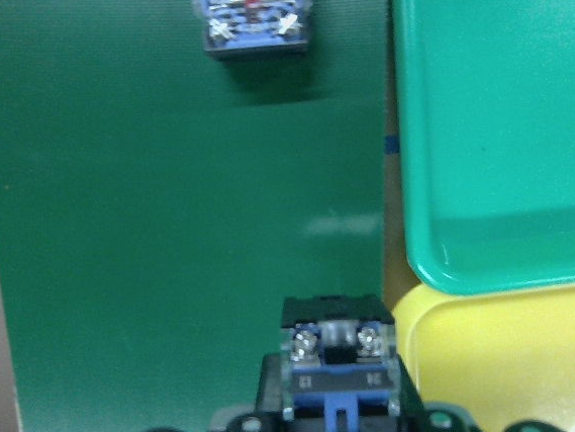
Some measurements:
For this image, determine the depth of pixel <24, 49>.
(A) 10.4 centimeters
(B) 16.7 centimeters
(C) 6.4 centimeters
B

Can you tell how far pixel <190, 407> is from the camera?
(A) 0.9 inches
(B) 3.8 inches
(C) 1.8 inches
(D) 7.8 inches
D

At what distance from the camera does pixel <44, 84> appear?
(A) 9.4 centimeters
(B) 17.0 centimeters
B

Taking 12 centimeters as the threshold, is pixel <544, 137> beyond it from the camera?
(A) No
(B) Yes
B

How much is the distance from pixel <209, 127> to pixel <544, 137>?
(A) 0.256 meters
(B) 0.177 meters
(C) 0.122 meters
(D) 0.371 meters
B

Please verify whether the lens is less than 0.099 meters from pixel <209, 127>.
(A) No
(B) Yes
A

